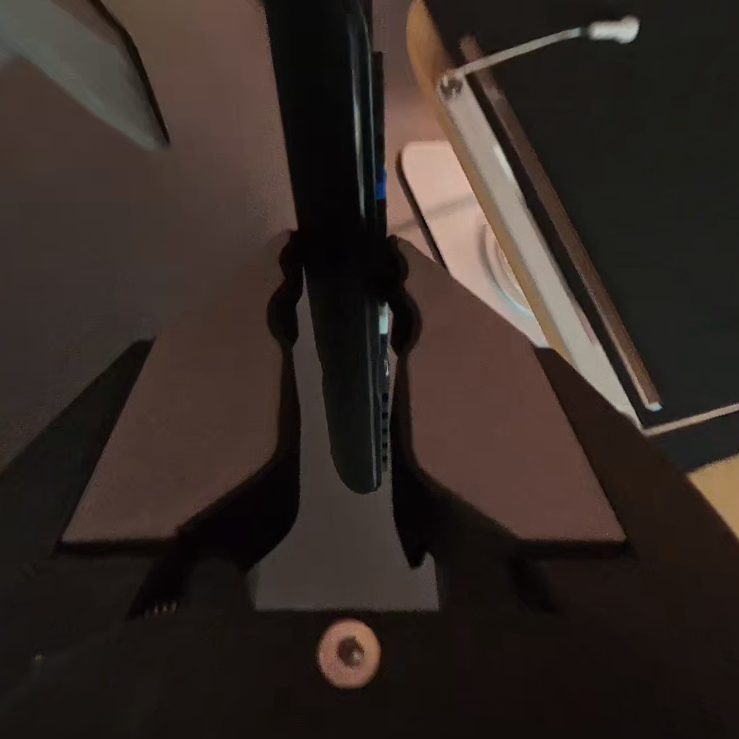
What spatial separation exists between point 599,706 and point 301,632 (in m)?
0.03

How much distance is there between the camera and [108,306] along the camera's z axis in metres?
0.22

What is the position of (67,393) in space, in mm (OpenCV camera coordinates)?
(-115, 7, 199)

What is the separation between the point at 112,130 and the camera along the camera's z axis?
23.5cm

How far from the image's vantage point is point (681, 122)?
250mm

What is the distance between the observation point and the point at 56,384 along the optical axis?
198 mm

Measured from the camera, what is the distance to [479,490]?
0.240 ft

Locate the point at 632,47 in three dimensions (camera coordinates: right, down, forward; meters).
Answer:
(0.131, -0.163, 0.249)

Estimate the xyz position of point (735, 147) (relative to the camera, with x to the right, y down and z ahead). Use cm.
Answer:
(17.4, -10.8, 24.7)

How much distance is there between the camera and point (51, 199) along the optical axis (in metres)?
0.21

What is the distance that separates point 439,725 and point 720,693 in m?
0.03

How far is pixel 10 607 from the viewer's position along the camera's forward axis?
0.06 metres

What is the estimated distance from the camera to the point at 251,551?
2.97 inches

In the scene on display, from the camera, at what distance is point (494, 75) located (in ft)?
0.88

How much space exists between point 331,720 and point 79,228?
0.22 metres
